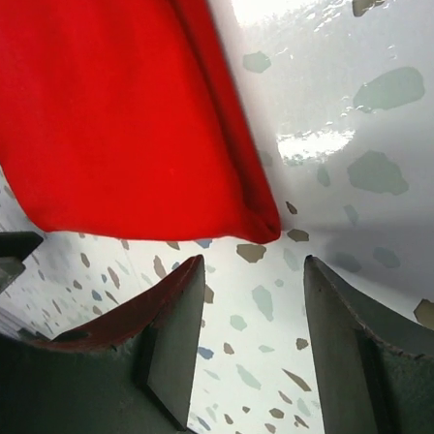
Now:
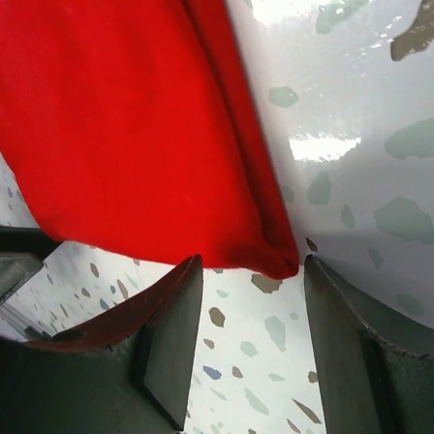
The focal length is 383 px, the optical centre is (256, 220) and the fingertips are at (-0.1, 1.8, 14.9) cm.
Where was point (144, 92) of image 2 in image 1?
[127, 68]
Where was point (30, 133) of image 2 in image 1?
[17, 122]
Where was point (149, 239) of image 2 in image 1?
[137, 218]
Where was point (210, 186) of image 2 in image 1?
[193, 157]
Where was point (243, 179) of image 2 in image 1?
[224, 147]
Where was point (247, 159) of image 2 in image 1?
[226, 127]
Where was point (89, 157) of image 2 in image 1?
[76, 141]
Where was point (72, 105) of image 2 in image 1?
[58, 90]
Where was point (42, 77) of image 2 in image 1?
[24, 62]
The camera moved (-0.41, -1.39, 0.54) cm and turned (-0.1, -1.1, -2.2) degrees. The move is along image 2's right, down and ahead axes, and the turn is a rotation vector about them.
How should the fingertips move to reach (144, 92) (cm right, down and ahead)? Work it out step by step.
In image 1: (127, 68)
Lens distortion: small
With the camera's turn undone = (127, 68) rotated by (0.1, 1.1, 2.2) degrees = (141, 63)
Parallax in y = 63 - 92 = -29 px
Pixels from centre = 63 - 220 = -157 px
Depth = (focal length * move down - pixels from centre * move ahead) / parallax = (383 * (-1.39) - (-157) * 0.54) / (-29) = (-532.37 - (-84.78)) / (-29) = -447.59 / (-29) = 15.4 cm
Right of the camera = (x - centre x) * depth / focal length = (144 - 256) * 15.4 / 383 = -4.5 cm
Down from the camera = (y - centre y) * depth / focal length = (92 - 220) * 15.4 / 383 = -5.1 cm
From the fingertips = (right, down, depth) - fingertips = (-4.5, -5.1, 15.4) - (-0.1, 1.8, 14.9) = (-4.4, -6.9, 0.5) cm
Would the fingertips close on that exact spot? no
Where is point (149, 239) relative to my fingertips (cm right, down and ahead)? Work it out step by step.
In image 1: (137, 218)
Lens distortion: small
With the camera's turn undone = (137, 218) rotated by (0.1, 1.1, 2.2) degrees = (145, 213)
Parallax in y = 213 - 239 = -26 px
Pixels from centre = 213 - 220 = -7 px
Depth = (focal length * move down - pixels from centre * move ahead) / parallax = (383 * (-1.39) - (-7) * 0.54) / (-26) = (-532.37 - (-3.78)) / (-26) = -528.59 / (-26) = 20.3 cm
Right of the camera = (x - centre x) * depth / focal length = (149 - 256) * 20.3 / 383 = -5.7 cm
Down from the camera = (y - centre y) * depth / focal length = (239 - 220) * 20.3 / 383 = 1.0 cm
From the fingertips = (right, down, depth) - fingertips = (-5.7, 1.0, 20.3) - (-0.1, 1.8, 14.9) = (-5.6, -0.8, 5.4) cm
Would the fingertips close on that exact spot? no
